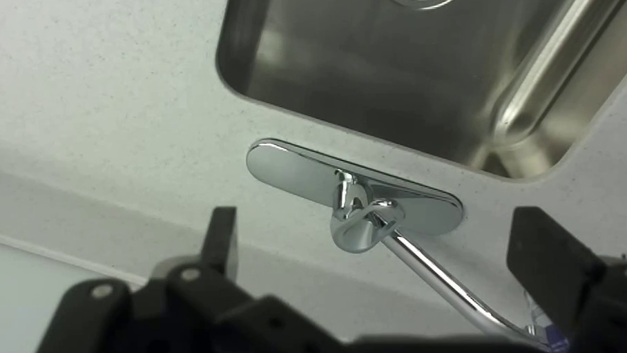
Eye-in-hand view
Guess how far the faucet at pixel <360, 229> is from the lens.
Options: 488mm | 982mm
488mm
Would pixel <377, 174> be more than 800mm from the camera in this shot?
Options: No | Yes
No
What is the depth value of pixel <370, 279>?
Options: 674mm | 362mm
674mm
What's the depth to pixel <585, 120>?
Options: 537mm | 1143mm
537mm
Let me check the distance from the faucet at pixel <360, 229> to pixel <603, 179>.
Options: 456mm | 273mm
273mm
